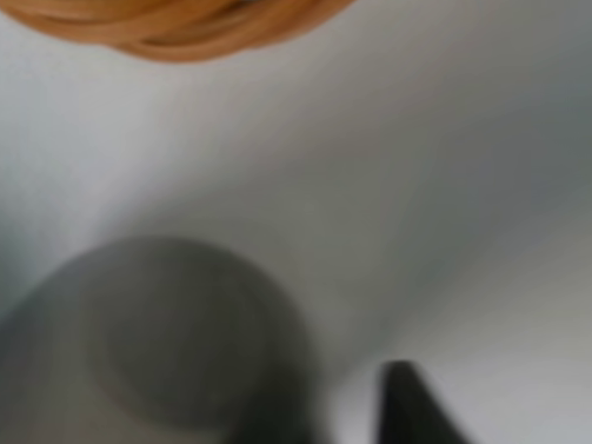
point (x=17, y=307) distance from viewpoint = 16.5 cm
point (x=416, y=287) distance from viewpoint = 15.5 cm
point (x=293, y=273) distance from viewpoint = 15.7 cm
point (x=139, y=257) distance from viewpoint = 15.9 cm
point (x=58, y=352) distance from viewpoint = 16.7 cm
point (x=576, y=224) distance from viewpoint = 14.7 cm
